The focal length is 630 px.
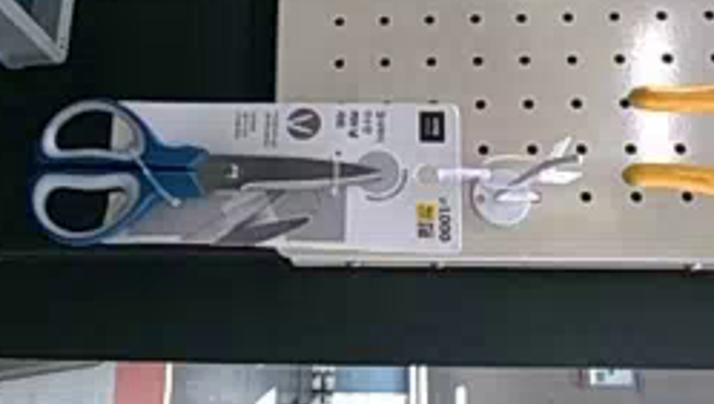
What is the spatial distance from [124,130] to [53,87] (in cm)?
15.9

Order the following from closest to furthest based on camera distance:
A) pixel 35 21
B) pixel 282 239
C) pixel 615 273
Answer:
pixel 282 239 → pixel 35 21 → pixel 615 273

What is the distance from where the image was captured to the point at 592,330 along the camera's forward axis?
0.405 meters

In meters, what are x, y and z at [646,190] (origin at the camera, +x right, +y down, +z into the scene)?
(0.168, -0.008, 0.380)

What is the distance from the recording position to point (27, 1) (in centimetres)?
33.4

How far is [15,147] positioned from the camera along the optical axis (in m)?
0.405

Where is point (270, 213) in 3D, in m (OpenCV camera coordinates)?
(-0.041, 0.005, 0.293)

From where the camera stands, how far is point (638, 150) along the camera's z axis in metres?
0.385

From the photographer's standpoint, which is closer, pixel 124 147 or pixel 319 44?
pixel 124 147

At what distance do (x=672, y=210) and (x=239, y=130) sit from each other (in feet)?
0.835

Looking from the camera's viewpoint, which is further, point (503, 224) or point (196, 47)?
point (196, 47)

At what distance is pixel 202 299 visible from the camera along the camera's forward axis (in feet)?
1.300

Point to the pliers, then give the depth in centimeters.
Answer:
(686, 101), 29.6 centimeters

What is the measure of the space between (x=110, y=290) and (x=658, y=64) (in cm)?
37.3

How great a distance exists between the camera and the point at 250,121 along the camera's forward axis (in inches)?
11.95

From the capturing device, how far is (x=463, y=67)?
39.3 centimetres

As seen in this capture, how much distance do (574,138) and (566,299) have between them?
0.332 feet

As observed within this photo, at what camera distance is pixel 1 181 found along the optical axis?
40.0 cm
